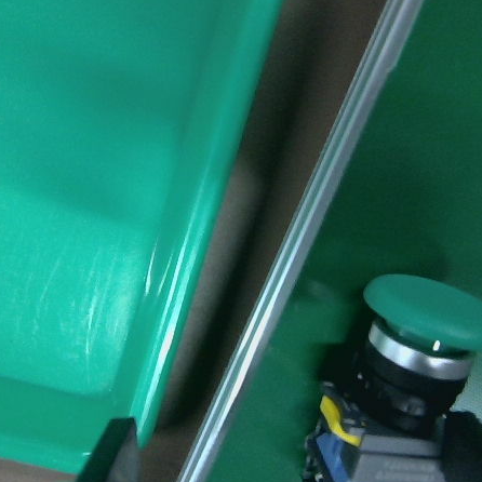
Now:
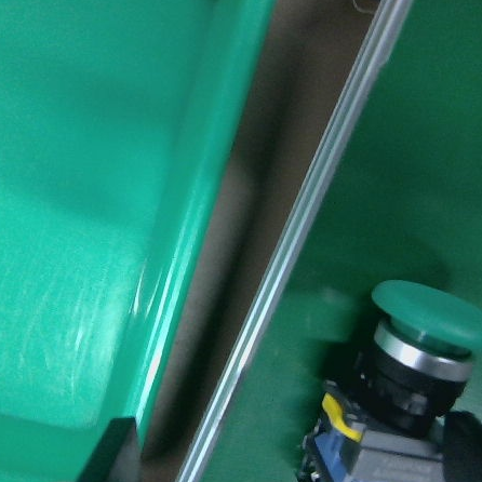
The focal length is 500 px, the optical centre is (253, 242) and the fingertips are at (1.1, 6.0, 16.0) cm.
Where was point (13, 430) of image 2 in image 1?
[27, 395]
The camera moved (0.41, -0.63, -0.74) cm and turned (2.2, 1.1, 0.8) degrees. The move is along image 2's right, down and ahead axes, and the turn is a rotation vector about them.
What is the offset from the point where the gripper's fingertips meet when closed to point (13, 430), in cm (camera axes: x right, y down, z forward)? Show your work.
In image 1: (27, 395)
Lens distortion: small
With the camera's turn undone = (27, 395) rotated by (-2.2, -1.1, -0.8) degrees = (15, 421)
Disparity in y = 421 - 430 = -9 px, too small to triangulate
Estimated depth ~ 21.9 cm
Right of the camera = (x - centre x) * depth / focal length = (13 - 253) * 21.9 / 500 = -10.5 cm
Down from the camera = (y - centre y) * depth / focal length = (430 - 242) * 21.9 / 500 = 8.2 cm
From the fingertips = (right, down, depth) - fingertips = (-10.5, 8.2, 21.9) - (1.1, 6.0, 16.0) = (-11.6, 2.2, 5.9) cm
Between the fingers? no
